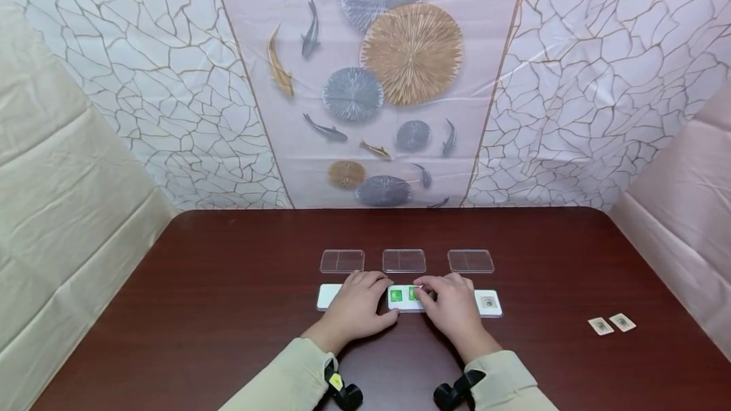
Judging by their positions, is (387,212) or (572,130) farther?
(387,212)

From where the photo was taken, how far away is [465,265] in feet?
2.034

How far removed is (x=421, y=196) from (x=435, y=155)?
12.8 cm

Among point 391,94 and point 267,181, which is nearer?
point 391,94

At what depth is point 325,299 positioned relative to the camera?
1.899ft

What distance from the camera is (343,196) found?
734 mm

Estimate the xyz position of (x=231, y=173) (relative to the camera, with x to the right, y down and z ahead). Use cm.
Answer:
(-27.5, -7.2, 69.8)

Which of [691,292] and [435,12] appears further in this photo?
[691,292]

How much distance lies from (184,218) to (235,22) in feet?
1.675

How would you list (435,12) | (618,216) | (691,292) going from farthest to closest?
(618,216) → (691,292) → (435,12)

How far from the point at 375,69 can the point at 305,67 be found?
10.5cm

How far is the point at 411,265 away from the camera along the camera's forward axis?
2.096 ft

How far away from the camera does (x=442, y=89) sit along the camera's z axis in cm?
52.7

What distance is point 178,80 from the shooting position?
546 millimetres

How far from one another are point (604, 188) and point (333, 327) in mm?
655

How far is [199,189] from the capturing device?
0.749 meters

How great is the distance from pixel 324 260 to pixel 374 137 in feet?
0.918

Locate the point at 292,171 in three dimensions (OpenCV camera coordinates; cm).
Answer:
(-14.8, -7.8, 68.9)

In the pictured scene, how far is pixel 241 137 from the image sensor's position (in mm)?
626

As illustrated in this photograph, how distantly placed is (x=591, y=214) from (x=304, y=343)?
70.8cm

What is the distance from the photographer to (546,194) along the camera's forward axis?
710 mm

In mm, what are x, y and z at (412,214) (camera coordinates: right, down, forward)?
(112, 23, 784)

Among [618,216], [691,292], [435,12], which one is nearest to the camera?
[435,12]
